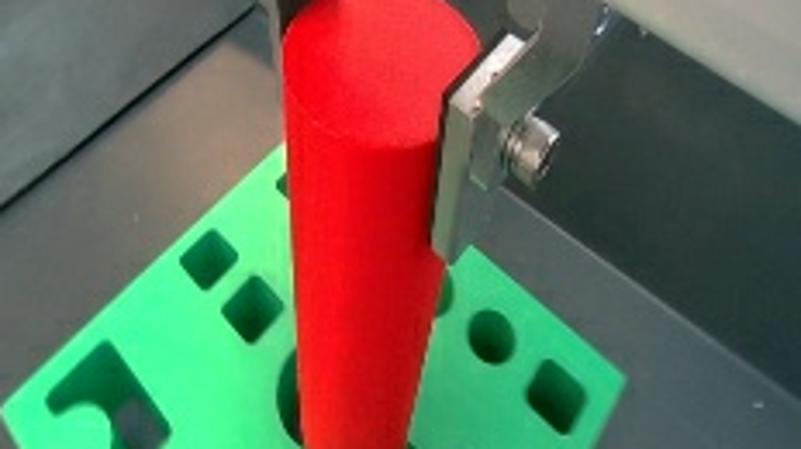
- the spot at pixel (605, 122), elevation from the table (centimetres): 7.3
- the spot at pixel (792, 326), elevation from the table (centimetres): 3.4
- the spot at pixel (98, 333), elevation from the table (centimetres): 4.8
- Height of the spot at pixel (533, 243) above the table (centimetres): 0.0
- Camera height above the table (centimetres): 29.9
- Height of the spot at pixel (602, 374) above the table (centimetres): 4.8
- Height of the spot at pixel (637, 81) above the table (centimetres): 9.9
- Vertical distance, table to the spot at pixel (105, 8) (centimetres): 4.6
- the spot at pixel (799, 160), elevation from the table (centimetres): 10.3
